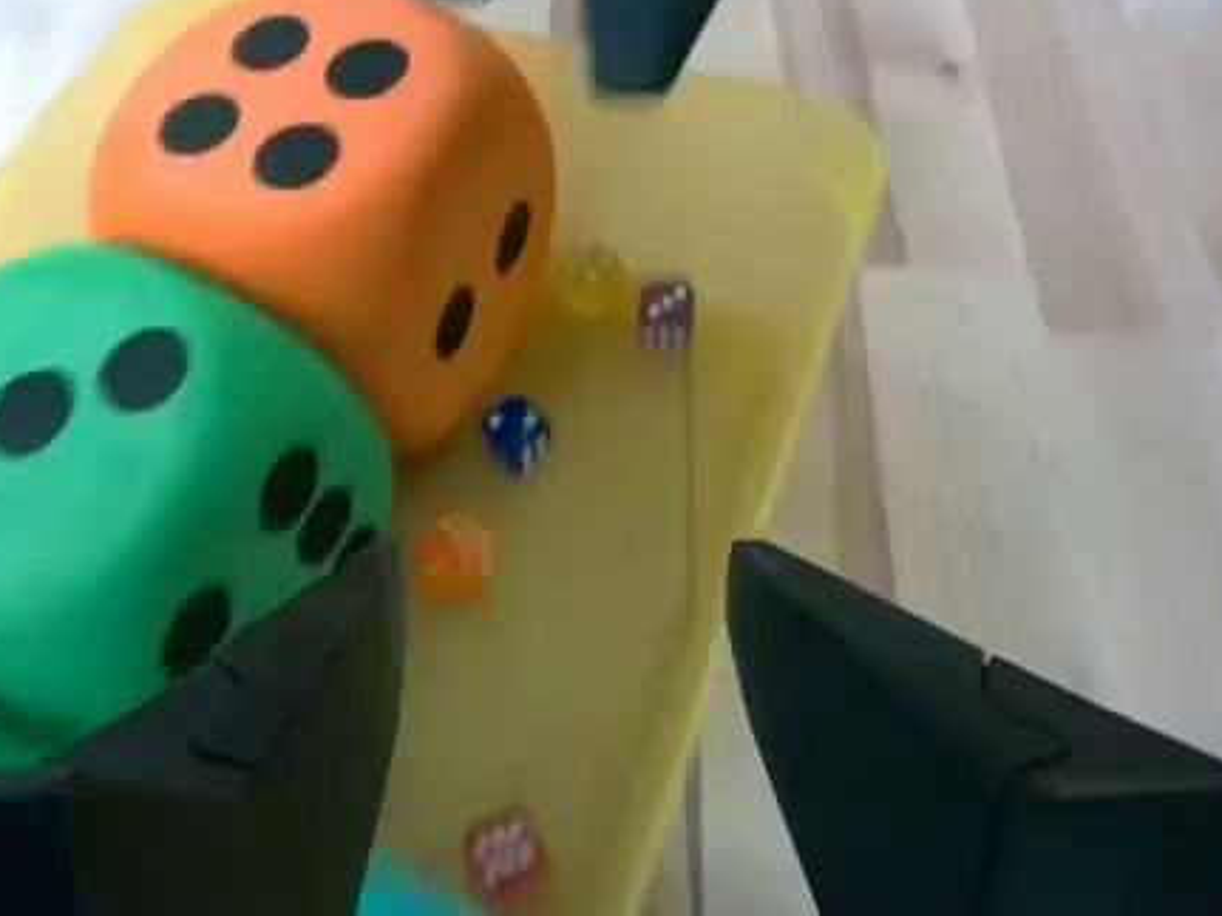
Question: With the gripper opened to 18 cm, will the orange die @ <321, 163> fit between the fingers? Reply YES or NO.
Answer: YES

Question: please estimate depth for the orange die @ <321, 163>
(in centimeters) Leave out the unit.
Answer: 17

Question: Along the viewing direction, how far away is the yellow tray? (in centimeters) Leave out the unit.
Answer: 21

